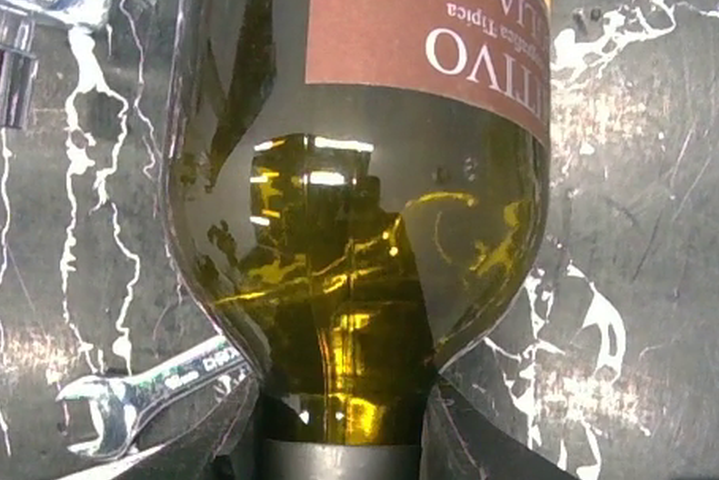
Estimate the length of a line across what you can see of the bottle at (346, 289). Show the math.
True span ≈ 5.7 cm
Opposite edges: (192, 289), (517, 289)
Apparent span = 517 - 192 = 325 px
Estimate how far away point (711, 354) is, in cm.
21.6
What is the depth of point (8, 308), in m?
0.259
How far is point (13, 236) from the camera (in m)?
0.255
